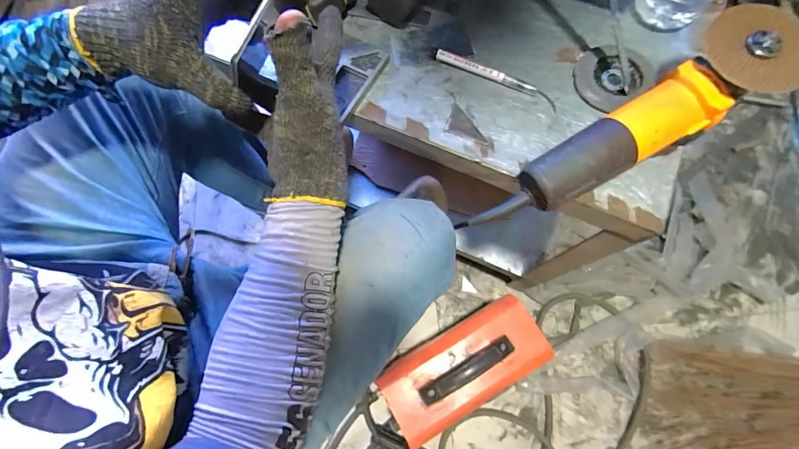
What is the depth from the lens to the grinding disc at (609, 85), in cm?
45.0
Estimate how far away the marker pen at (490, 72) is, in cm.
45.8
